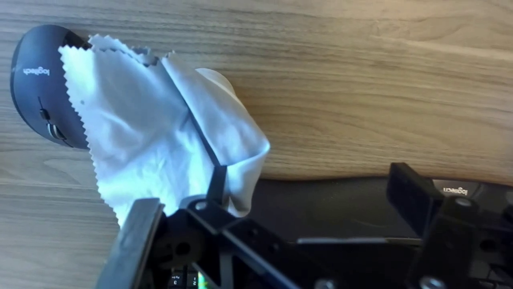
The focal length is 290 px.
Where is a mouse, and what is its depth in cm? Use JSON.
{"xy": [42, 90], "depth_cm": 22.5}
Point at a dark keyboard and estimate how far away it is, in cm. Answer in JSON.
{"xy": [330, 209], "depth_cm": 29.1}
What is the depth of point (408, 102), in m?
0.27
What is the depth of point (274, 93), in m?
0.27
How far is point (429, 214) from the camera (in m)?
0.12
